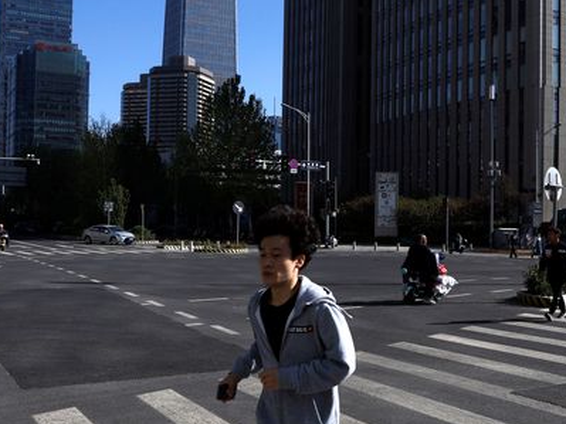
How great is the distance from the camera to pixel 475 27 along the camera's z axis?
7186 cm

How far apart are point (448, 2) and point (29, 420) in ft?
240

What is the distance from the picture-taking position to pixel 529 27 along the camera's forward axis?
65989 millimetres

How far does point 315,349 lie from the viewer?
349 cm

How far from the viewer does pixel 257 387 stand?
28.3ft

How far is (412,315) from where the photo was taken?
15921 mm

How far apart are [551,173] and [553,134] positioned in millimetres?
24241

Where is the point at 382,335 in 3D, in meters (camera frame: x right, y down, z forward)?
(1.57, 1.95, 13.04)

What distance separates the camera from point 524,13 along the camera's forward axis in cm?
6696

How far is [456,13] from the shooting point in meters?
74.2

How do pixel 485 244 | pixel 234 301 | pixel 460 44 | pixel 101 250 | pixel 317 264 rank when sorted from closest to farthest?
pixel 234 301, pixel 317 264, pixel 101 250, pixel 485 244, pixel 460 44

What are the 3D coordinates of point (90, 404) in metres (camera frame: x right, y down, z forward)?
(-1.80, 1.81, 7.83)

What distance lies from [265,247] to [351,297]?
1668 centimetres

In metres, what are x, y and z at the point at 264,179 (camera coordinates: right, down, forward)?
(-1.54, -2.79, 71.61)

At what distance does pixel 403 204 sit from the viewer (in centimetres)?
6706

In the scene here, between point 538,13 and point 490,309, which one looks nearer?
point 490,309

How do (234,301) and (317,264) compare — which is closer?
(234,301)

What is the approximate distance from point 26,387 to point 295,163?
1631 inches

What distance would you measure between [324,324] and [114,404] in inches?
193

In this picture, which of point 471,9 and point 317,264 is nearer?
point 317,264

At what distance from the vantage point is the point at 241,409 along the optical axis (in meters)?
7.60

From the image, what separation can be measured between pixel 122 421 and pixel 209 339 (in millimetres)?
5172

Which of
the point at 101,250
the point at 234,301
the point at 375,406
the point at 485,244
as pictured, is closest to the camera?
the point at 375,406
